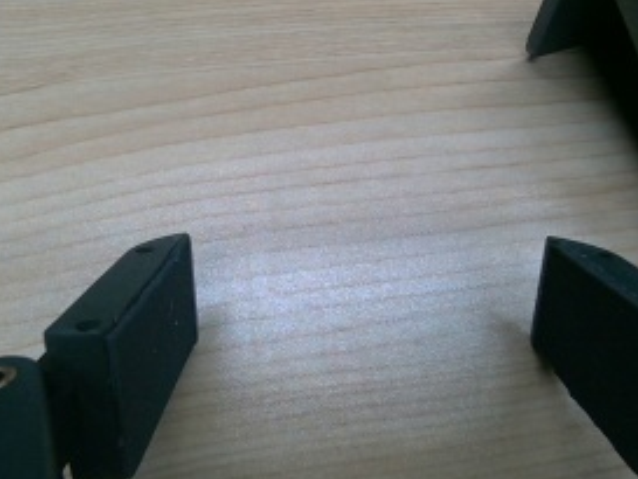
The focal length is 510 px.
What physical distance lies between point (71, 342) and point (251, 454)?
49 millimetres

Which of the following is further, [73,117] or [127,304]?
[73,117]

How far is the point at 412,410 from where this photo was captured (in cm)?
10.2

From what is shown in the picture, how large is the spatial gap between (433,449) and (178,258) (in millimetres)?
61

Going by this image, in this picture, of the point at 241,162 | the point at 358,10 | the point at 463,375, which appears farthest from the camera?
the point at 358,10

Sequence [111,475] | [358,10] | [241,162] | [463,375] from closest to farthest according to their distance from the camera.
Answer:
[111,475], [463,375], [241,162], [358,10]

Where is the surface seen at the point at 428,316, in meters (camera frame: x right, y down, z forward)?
(0.024, 0.017, 0.112)

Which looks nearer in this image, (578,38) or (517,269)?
(517,269)

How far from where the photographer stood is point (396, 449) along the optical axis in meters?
0.099

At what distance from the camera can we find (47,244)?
4.67 inches

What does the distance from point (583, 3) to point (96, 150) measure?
0.136 m

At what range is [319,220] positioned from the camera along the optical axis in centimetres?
12.3

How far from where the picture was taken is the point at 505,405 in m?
0.103

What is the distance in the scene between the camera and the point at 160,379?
0.076m

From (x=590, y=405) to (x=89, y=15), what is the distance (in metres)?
0.167

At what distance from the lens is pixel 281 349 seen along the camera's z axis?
0.108m

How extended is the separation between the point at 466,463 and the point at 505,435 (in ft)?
0.033

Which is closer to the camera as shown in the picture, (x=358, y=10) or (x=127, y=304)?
(x=127, y=304)

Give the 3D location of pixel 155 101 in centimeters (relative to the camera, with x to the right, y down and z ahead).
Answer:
(-4.5, -3.8, 14.0)

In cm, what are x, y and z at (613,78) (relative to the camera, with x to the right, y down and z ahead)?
(8.5, -4.7, 14.7)

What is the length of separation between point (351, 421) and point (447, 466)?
0.79 inches

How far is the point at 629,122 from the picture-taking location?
5.46 inches

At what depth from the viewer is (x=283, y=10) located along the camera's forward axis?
0.158 m
